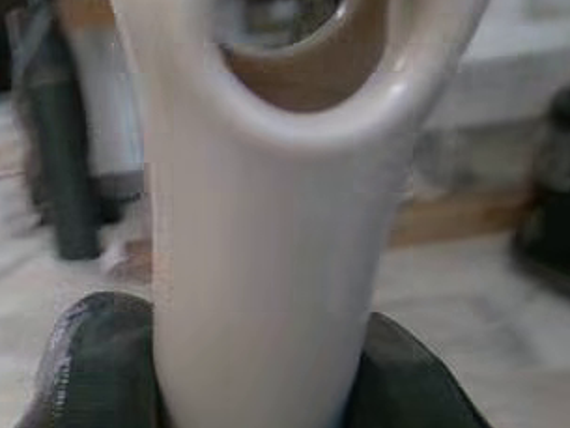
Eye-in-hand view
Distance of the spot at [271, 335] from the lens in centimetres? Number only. 6.6
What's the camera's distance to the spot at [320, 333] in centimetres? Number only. 6.9
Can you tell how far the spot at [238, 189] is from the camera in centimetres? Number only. 6.1
